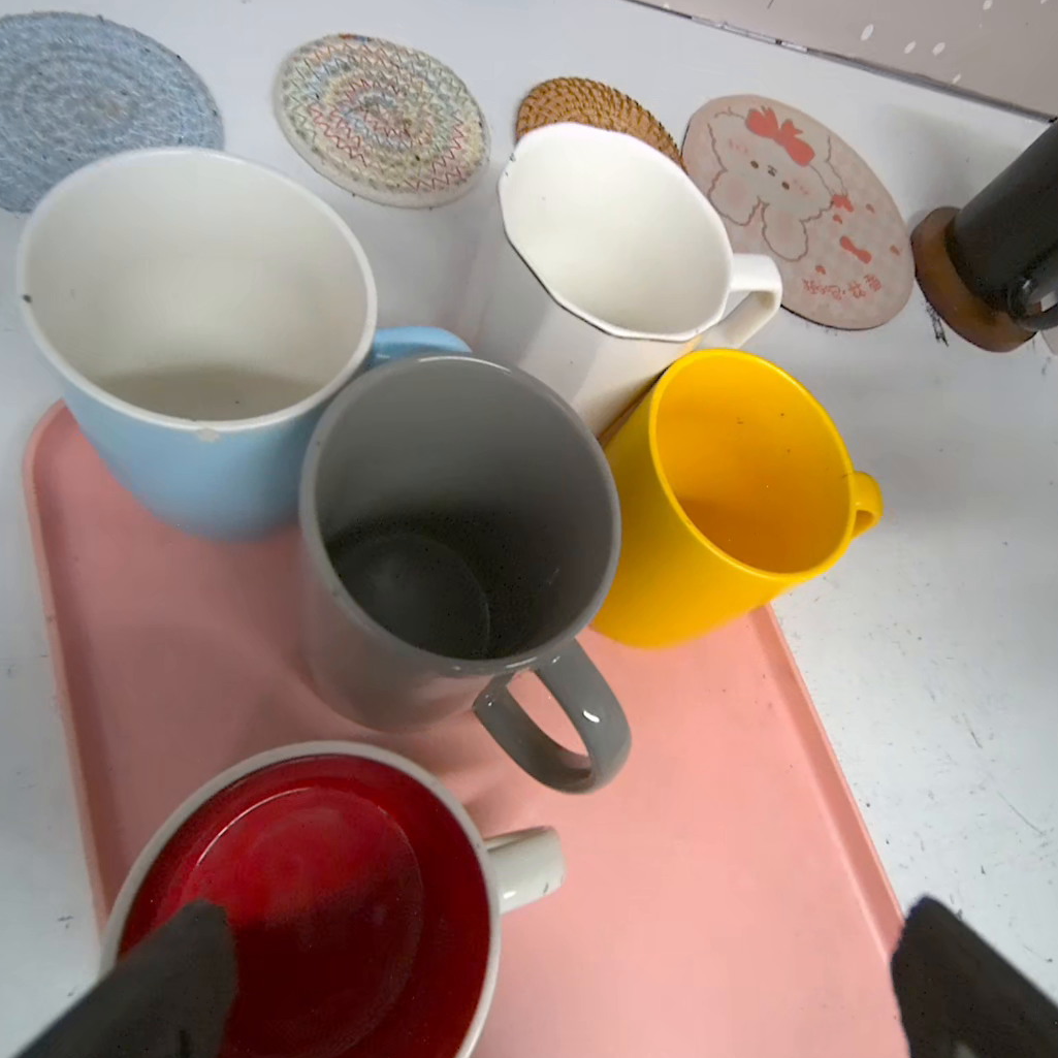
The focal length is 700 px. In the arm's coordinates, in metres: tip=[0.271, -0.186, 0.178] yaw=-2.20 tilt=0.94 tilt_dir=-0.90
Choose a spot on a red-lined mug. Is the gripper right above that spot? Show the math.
Red-lined mug: at (322, 896)
Going straight down, the gripper lands at: (382, 903)
Offset right in the picture ≈ -0.019 m
Offset up in the picture ≈ 0.002 m
Picture right, in the arm's axes = (cos(yaw), sin(yaw)) = (cos(-2.20), sin(-2.20)) = (-0.589, -0.808)
Picture up, in the arm's axes = (-sin(yaw), cos(yaw)) = (0.808, -0.589)
Move = offset right * picture right + offset up * picture up = -0.019 * (-0.589, -0.808) + 0.002 * (0.808, -0.589) = (0.013, 0.014) m
Target = tip + move = (0.271, -0.186) + (0.013, 0.014) = (0.284, -0.172) m
Length of the move = sqrt(0.013^2 + 0.014^2) = 0.019 m
Lined up (within 0.02 m)? 0.019 < 0.02, so yes
